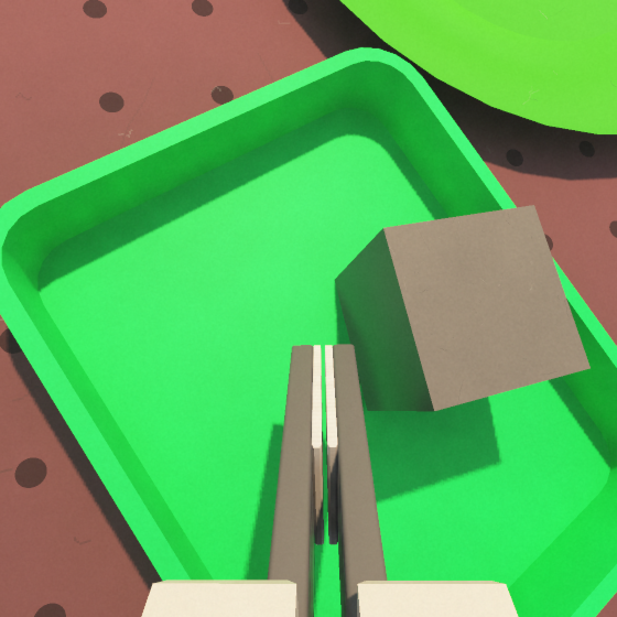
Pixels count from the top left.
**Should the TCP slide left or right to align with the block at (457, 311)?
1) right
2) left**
1

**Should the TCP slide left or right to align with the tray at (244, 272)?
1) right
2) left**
2

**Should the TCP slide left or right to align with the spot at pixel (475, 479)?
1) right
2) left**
1

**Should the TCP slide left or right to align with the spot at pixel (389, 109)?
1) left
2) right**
2

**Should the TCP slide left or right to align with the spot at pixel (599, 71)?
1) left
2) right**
2

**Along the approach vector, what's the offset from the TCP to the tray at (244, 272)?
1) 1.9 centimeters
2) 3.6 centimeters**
2

